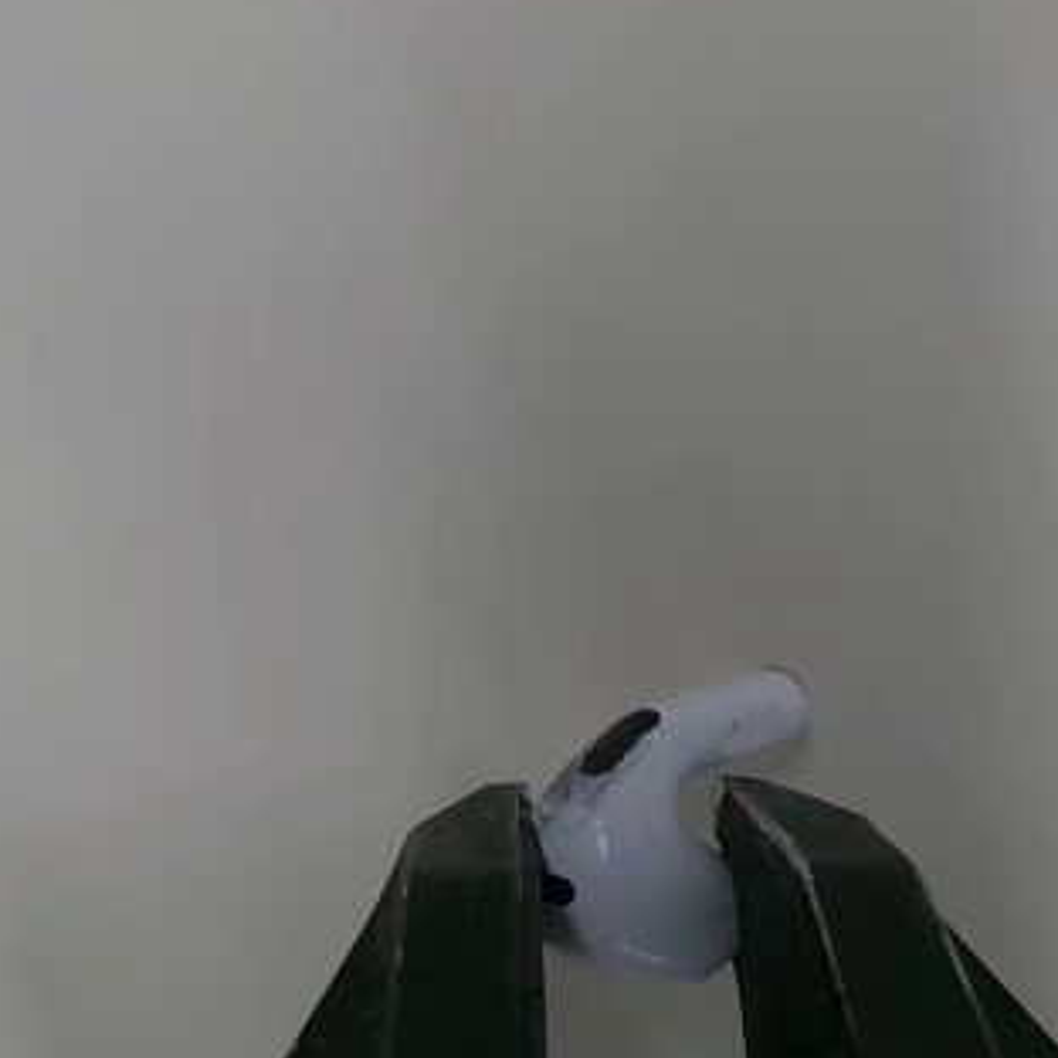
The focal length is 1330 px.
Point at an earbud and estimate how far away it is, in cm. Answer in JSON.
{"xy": [639, 903], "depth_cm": 9.1}
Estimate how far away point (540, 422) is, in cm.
10.3
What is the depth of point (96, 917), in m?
0.11
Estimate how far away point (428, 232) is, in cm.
10.0
